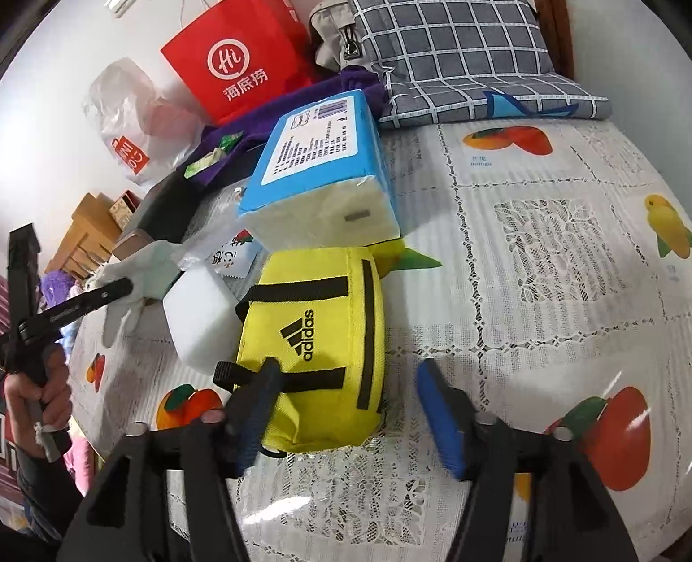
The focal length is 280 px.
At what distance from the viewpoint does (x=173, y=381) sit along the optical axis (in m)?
0.179

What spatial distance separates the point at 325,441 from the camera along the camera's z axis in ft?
0.318

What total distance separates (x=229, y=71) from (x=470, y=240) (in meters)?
0.498

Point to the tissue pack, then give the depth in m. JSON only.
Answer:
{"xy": [322, 167], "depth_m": 0.148}

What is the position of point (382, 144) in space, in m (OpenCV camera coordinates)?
(0.034, -0.129, 0.238)

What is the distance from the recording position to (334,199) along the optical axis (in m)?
0.148

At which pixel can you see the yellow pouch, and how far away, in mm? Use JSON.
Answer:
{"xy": [317, 341], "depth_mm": 120}

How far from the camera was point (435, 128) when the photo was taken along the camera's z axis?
0.232m

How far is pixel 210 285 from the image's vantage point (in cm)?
16.6

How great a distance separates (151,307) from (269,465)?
0.225m

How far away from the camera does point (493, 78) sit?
257 millimetres

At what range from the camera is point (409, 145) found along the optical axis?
22.9cm

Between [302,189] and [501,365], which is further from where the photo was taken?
[302,189]

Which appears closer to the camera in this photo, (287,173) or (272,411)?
(272,411)

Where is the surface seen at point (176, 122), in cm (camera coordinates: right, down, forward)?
(-34.6, -32.8, 42.0)

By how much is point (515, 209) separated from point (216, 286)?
200 millimetres

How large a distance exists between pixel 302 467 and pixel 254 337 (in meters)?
0.071

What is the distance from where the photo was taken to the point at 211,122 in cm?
47.1

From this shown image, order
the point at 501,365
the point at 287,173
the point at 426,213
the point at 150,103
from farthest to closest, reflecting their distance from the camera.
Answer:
the point at 150,103, the point at 426,213, the point at 287,173, the point at 501,365
